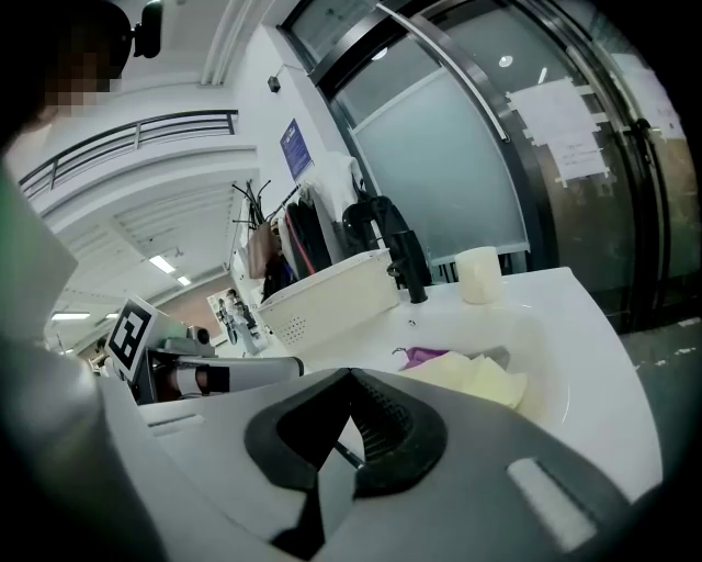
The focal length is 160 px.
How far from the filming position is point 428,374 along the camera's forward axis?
0.28 meters

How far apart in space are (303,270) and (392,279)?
0.69 m

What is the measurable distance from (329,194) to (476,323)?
0.91 metres

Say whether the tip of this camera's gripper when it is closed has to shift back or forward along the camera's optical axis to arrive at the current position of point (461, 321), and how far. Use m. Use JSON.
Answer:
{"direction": "forward", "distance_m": 0.189}

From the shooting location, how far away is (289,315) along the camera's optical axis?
35.5 centimetres

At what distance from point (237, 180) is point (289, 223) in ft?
5.28

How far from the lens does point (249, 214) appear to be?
3.395ft

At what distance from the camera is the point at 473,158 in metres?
0.71

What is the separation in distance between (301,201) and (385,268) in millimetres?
787

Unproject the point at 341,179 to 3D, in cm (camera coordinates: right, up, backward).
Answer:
(-4.7, 55.6, -78.9)

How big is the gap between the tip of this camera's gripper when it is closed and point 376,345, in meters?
0.39

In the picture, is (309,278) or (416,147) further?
(416,147)

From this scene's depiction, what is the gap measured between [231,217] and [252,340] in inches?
105.81

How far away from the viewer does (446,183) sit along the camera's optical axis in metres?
0.88

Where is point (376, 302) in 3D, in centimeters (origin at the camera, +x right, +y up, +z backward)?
(6.5, -4.3, -40.9)

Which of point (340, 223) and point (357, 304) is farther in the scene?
point (340, 223)

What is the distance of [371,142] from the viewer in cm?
106.0

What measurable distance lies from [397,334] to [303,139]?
146.2 cm

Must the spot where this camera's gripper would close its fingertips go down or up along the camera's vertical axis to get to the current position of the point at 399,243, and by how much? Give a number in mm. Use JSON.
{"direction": "up", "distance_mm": 151}

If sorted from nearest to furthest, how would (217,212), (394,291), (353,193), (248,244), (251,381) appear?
(251,381) < (394,291) < (353,193) < (248,244) < (217,212)

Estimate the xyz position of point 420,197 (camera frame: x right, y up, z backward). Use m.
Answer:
(0.489, 0.614, -1.031)

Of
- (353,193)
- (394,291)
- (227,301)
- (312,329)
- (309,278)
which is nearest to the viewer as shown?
(312,329)

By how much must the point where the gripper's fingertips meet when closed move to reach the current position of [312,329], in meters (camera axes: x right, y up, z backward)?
(-0.083, -0.051, -0.269)

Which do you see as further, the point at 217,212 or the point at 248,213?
the point at 217,212

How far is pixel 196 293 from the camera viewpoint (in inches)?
165.84

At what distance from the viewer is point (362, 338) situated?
0.46 meters

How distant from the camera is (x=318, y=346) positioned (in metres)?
0.41
